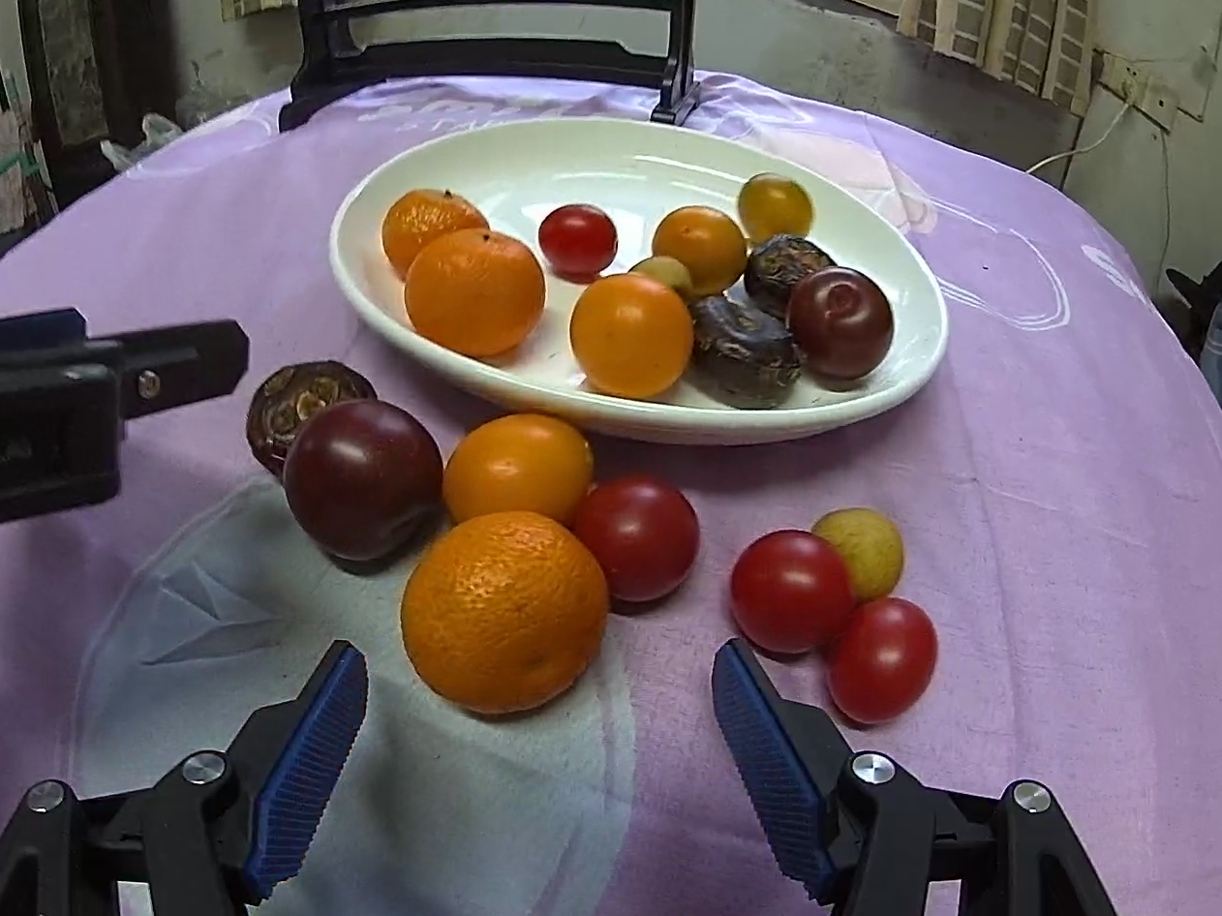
In a swap of the red tomato located at (885,655) and the small orange located at (503,611), is the small orange located at (503,611)'s trip across the image toward the left or right?
=> right
To find the red tomato located at (885,655) in a copy of this photo flipped top-to-bottom, should you look on the left or right?
=> right
